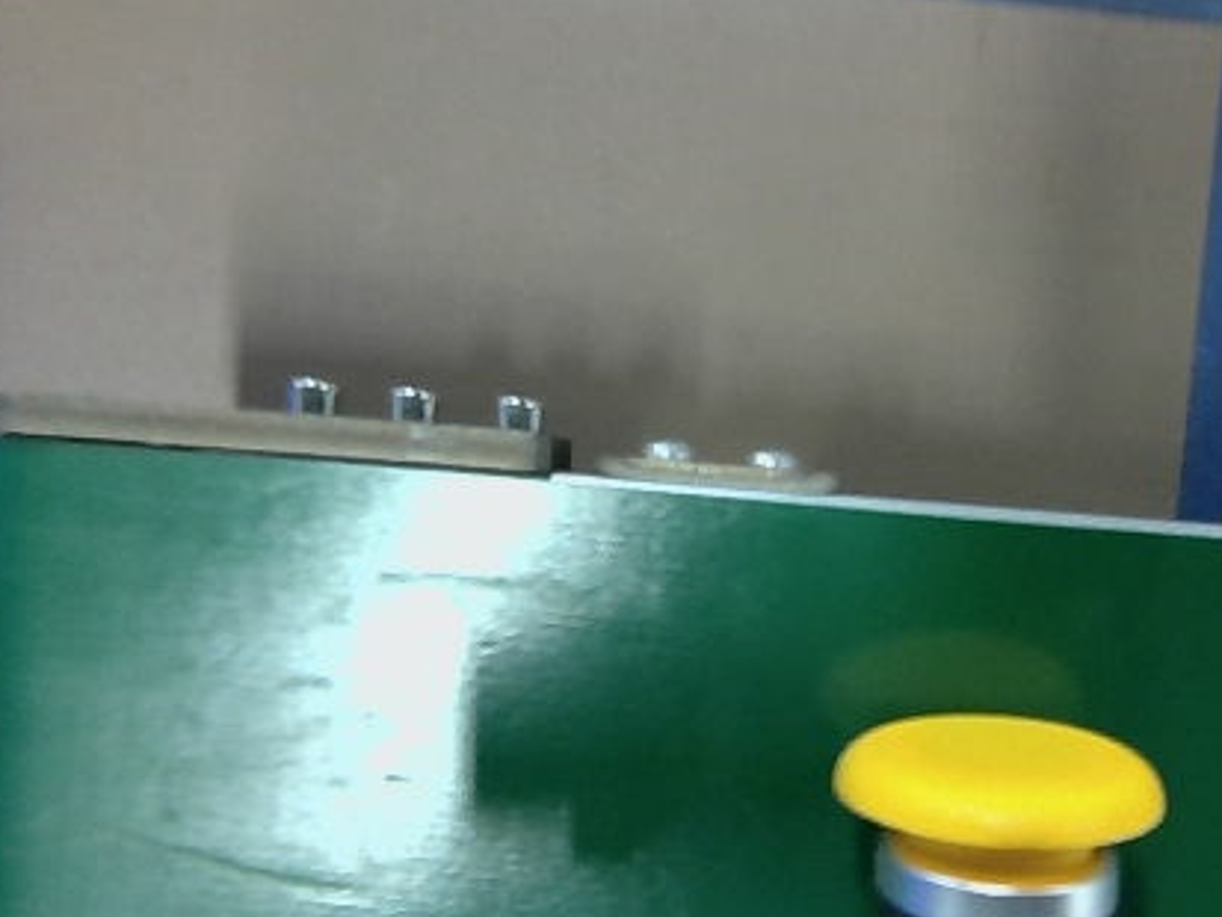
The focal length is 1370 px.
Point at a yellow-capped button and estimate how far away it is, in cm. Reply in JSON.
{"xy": [980, 794], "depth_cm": 17.5}
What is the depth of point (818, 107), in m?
0.25
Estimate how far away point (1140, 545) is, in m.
0.18
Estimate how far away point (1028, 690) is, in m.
0.18
